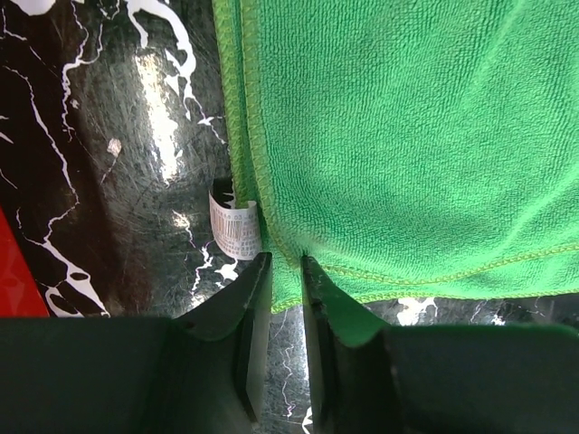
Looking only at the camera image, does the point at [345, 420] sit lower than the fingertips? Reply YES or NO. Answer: YES
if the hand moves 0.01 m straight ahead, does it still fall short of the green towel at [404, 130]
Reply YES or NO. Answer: YES
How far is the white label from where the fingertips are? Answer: 0.028 m
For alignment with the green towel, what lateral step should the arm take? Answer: Right: 0.044 m
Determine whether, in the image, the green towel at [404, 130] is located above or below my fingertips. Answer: Above
